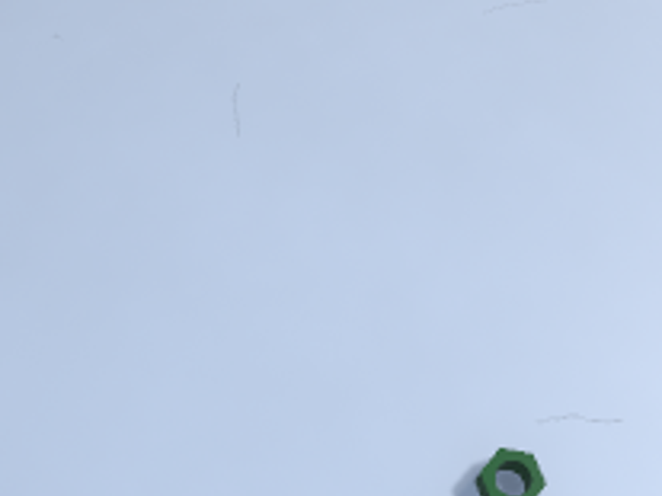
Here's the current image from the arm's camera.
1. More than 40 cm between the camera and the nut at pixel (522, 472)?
Nope
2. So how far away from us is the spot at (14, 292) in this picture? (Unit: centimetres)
Somewhere near 24.8 cm.
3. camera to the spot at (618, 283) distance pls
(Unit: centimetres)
That's 25.8 cm.
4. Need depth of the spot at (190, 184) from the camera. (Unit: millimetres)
The camera is 271 mm from the spot at (190, 184).
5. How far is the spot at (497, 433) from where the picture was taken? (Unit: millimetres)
The spot at (497, 433) sits about 229 mm away.
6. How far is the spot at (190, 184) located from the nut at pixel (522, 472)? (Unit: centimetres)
Straight line: 13.7 cm.
